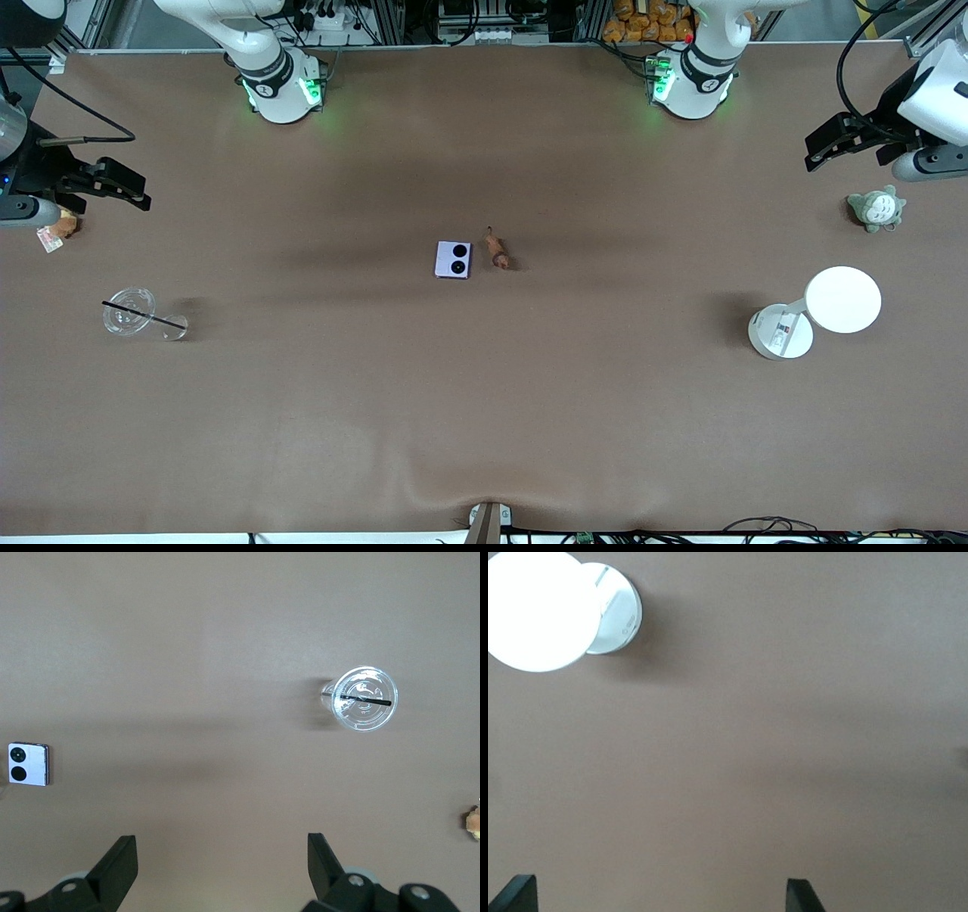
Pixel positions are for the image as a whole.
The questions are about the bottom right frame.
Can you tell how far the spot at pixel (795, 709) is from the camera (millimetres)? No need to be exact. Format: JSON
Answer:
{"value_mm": 627}
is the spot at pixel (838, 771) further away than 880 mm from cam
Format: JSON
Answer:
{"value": false}
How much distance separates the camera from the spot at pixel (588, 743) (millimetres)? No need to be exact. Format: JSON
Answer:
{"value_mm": 624}
